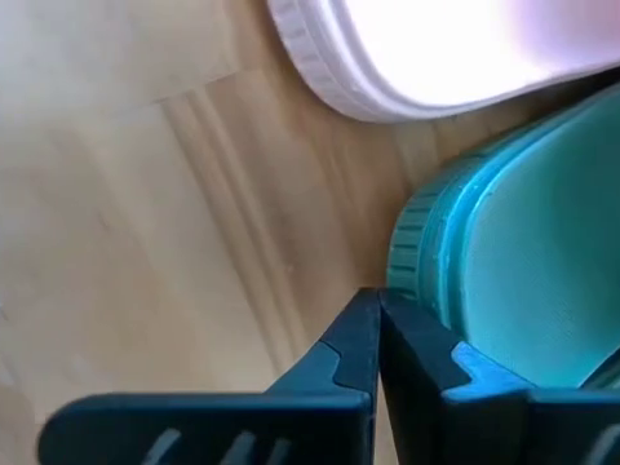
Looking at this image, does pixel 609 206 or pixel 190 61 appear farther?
pixel 609 206

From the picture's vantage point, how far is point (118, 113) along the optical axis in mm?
95

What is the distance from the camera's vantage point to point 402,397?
7.8 centimetres

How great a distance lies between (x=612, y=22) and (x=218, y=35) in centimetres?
12.1

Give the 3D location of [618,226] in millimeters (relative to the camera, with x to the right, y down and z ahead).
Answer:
(111, -2, 141)

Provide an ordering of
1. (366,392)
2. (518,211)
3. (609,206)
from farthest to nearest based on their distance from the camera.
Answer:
(609,206)
(518,211)
(366,392)

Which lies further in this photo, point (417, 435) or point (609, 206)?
point (609, 206)

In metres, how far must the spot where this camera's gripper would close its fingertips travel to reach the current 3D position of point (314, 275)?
0.022

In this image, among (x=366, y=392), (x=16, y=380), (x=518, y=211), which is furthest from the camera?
(x=518, y=211)

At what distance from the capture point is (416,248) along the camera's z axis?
108 millimetres

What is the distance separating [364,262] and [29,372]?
0.086 meters

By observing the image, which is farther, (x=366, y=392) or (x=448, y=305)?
(x=448, y=305)

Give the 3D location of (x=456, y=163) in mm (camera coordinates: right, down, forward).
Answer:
(47, -22, 129)

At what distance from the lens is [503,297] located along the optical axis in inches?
4.51

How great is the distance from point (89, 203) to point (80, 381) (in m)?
0.040

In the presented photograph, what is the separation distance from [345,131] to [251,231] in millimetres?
39

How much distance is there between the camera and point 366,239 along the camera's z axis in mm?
125

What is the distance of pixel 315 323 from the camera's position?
0.399 ft

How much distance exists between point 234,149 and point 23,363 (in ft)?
0.215

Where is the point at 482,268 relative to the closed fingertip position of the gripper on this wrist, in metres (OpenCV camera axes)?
(0.027, -0.009, 0.001)

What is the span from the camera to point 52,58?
8.9 centimetres

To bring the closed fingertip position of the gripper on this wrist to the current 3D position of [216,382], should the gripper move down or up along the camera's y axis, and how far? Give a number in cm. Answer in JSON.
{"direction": "down", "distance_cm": 2.1}

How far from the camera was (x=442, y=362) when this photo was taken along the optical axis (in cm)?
6.5

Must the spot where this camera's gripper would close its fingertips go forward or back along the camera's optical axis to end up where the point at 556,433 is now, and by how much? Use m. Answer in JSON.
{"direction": "back", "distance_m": 0.074}

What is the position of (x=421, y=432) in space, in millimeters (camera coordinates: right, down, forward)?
(18, 33, 67)

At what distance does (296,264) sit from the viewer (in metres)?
0.117

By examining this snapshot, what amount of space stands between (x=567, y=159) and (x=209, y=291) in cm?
11.5
